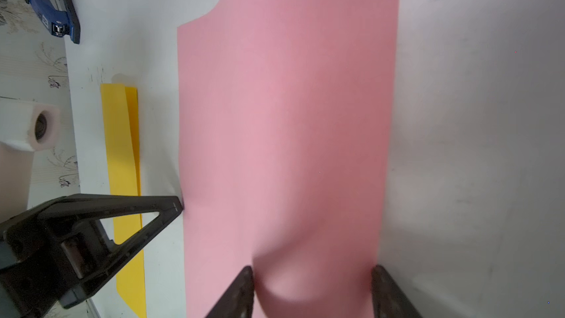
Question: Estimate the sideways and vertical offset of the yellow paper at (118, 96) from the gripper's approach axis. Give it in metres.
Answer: Shift 0.227m to the left and 0.026m up.

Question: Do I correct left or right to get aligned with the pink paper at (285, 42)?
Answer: Hmm, left.

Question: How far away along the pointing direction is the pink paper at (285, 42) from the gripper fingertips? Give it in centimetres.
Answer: Approx. 3.7cm.

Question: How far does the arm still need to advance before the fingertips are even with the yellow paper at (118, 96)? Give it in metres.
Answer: Estimated 0.196m.

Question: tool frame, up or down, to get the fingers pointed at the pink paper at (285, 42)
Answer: It's up in the gripper's frame.

